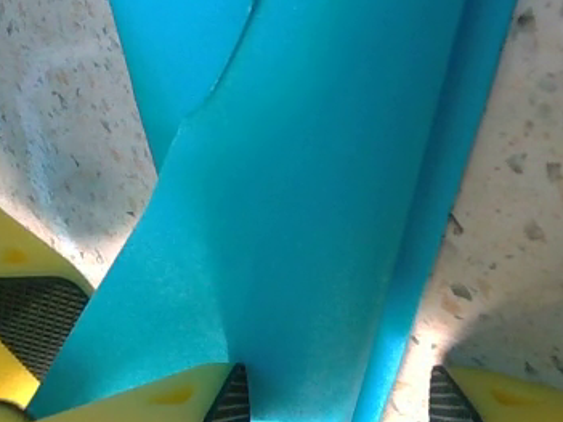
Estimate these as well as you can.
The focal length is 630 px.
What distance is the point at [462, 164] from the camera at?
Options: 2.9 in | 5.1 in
2.9 in
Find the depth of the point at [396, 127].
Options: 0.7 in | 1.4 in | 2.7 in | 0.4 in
2.7 in
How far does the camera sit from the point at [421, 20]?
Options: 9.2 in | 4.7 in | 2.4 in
2.4 in
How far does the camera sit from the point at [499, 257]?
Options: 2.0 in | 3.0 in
3.0 in
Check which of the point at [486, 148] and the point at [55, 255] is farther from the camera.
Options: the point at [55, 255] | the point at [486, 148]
the point at [55, 255]
